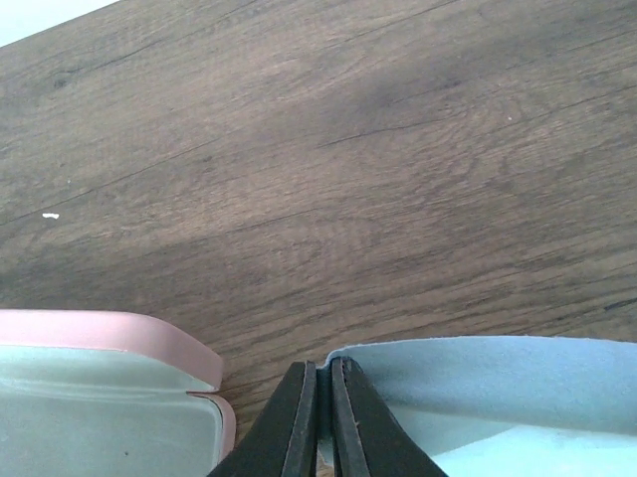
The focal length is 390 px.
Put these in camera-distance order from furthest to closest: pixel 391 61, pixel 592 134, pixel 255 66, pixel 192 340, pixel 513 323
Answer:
pixel 255 66 → pixel 391 61 → pixel 592 134 → pixel 513 323 → pixel 192 340

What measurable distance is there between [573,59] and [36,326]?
31.0cm

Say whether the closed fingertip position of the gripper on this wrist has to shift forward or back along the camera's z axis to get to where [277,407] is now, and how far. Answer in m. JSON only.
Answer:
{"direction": "back", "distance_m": 0.026}

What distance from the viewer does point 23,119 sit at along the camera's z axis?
334 millimetres

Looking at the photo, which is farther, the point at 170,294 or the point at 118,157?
the point at 118,157

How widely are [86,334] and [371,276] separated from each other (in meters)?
0.132

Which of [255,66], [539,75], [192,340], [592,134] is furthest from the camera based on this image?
[255,66]

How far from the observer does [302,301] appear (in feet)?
0.690

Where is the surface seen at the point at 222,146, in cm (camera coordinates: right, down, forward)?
(-6.9, -6.6, 27.0)

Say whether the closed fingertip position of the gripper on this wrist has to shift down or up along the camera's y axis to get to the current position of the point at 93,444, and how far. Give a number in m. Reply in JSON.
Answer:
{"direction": "down", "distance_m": 0.072}

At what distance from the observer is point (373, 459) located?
0.054 metres

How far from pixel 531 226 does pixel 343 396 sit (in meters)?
0.166

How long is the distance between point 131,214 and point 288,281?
12.6cm

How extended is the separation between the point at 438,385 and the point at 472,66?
22.9cm

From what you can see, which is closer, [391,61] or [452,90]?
[452,90]

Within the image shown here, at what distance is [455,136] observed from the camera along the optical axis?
23.2 cm

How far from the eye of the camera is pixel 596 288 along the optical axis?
0.594ft

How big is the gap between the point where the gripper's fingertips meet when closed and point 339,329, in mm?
105

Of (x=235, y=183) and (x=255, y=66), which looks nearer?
(x=235, y=183)

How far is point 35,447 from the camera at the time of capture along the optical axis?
0.208 metres

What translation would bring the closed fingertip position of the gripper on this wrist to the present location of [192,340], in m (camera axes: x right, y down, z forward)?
(-0.053, 0.005, 0.061)

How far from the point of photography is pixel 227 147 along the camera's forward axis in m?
0.269

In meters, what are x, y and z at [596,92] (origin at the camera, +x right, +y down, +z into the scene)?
(0.159, -0.086, 0.223)

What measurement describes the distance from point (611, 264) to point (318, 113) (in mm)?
188

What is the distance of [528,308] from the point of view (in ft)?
0.604

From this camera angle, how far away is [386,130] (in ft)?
0.804

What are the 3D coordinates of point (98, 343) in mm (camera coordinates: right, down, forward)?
(-76, 34, 131)
